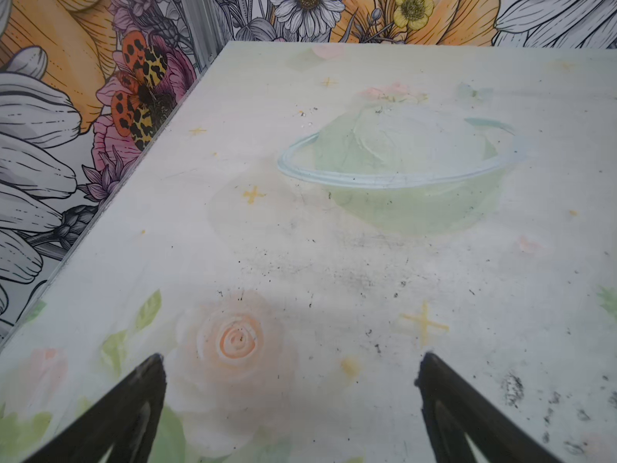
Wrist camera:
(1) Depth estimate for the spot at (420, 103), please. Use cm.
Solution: 35.3 centimeters
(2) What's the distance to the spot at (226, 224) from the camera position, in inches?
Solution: 10.1 inches
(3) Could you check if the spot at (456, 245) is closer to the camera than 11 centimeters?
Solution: No
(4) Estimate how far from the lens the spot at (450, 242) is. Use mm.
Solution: 237 millimeters
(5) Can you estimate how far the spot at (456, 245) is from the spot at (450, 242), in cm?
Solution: 0.5 centimeters
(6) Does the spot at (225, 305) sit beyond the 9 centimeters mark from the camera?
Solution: Yes
